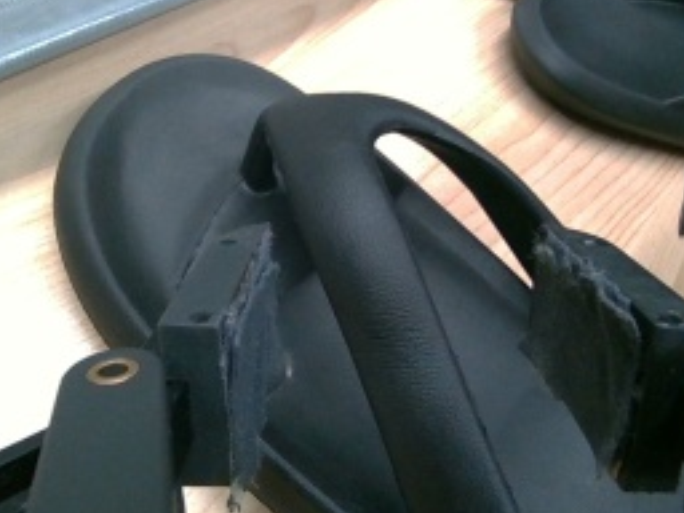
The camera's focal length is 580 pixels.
- camera range to the spot at [260, 30]: 10 in.
- sensor-to-strap near [356, 196] distance: 5 in.
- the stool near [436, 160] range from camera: Not visible.
- proximity winner the spot at [420, 321] vs the spot at [169, 54]: The spot at [420, 321].
